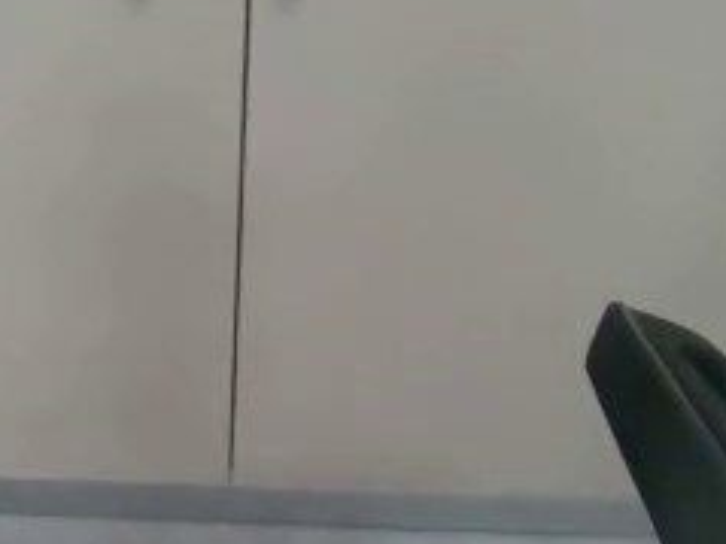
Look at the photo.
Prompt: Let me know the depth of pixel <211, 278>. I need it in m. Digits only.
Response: 0.660

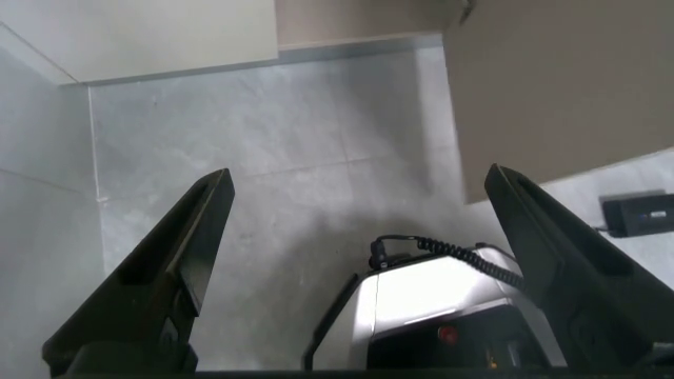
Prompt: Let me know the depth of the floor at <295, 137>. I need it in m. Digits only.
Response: 0.814

